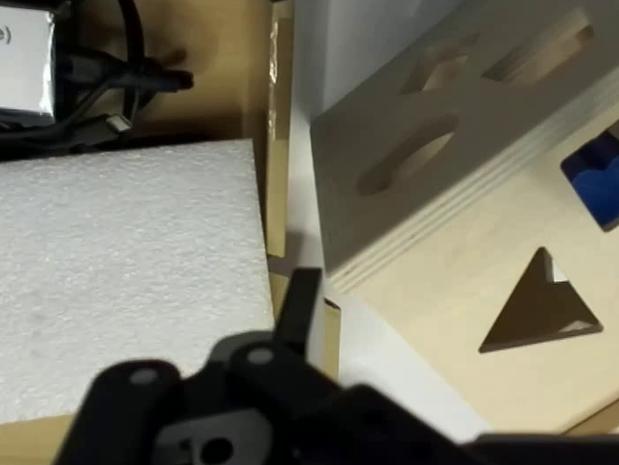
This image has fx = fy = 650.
> Estimate how far the box at column 438, row 286 lies from the spot at pixel column 534, row 121 in the physical scene. I need it in centimetres.
The distance is about 6.6 cm.
> Estimate how far the spot at pixel column 256, row 131 lies from the spot at pixel column 341, row 365 in the physical scene. I need it in centimetres.
The distance is about 15.9 cm.
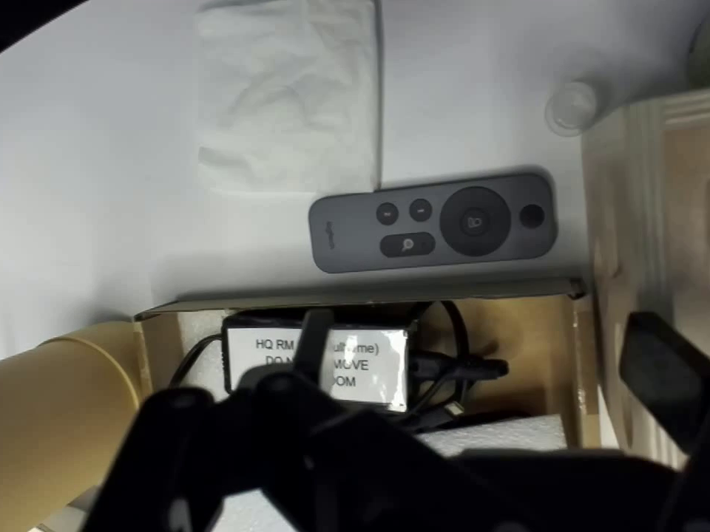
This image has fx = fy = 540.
> Estimate how far the spot at pixel column 239, row 120 lies from the grey remote at column 433, row 222 in the physical scene. I need it in centimetres.
The distance is about 13.5 cm.
> Estimate how far the spot at pixel column 63, row 137 lies from the spot at pixel column 68, row 168 in the physical scene. I need it in centimetres.
The distance is about 2.0 cm.
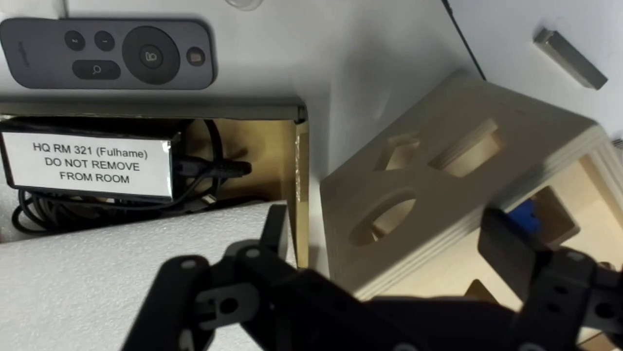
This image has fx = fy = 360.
> Estimate how far the remote at column 107, row 53 lies from the box at column 453, row 194 in the physical scene. I need it in centimetres.
The distance is about 24.4 cm.
> Estimate how far the white sheet at column 97, row 278 lies from the spot at pixel column 306, row 160 in the physical scene. I need it in centimetres.
The distance is about 17.8 cm.
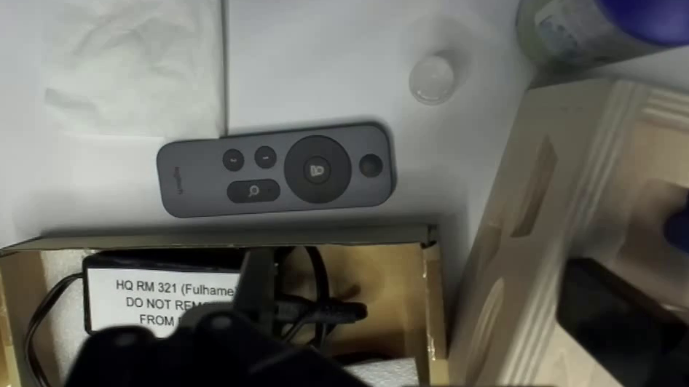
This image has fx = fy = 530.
> Estimate how far the spot at pixel column 79, row 293 lies from the box at column 614, row 174 in the physical scene. I need it in centimetres.
The distance is about 31.6 cm.
> Estimate how far the spot at pixel column 258, row 142 lies from the spot at pixel column 437, row 118 in the physical scene. I need it in centimetres.
The distance is about 10.2 cm.
